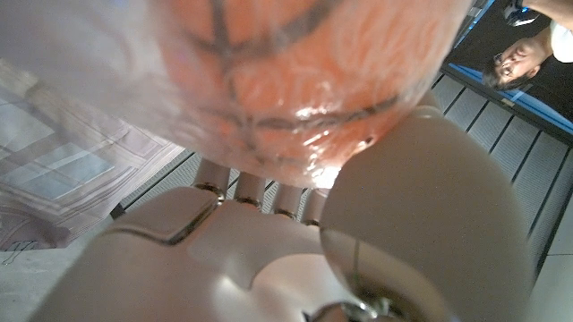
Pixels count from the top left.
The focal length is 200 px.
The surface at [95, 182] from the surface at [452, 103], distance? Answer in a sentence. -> A string stretched from the surface at [95, 182] to the surface at [452, 103] would measure 91.8 inches.
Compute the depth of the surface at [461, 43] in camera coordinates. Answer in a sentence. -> The estimated depth of the surface at [461, 43] from the camera is 62.6 inches.
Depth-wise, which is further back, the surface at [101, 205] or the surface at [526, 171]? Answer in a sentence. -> Checking the surface at [101, 205] against the surface at [526, 171], the farther from the camera turns out to be the surface at [526, 171].
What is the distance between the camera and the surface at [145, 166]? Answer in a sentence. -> The distance between the lens and the surface at [145, 166] is 24.6 inches.
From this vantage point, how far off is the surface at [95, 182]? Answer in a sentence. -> The surface at [95, 182] has a depth from the camera of 21.5 inches.
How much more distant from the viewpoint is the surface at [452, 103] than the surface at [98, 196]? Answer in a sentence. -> Seen from the camera, the surface at [452, 103] lies further off than the surface at [98, 196] by about 45.0 inches.
